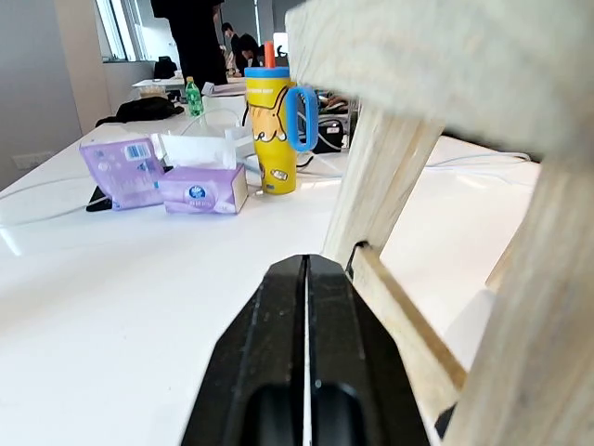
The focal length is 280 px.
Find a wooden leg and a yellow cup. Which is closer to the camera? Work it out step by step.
Wooden leg: at (393, 146), depth ≈ 13.8 cm
Yellow cup: at (269, 84), depth ≈ 43.1 cm
Depths: 13.8 < 43.1
Closer to the camera: wooden leg
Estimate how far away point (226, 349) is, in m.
0.061
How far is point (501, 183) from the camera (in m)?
0.553
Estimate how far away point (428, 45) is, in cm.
7.1
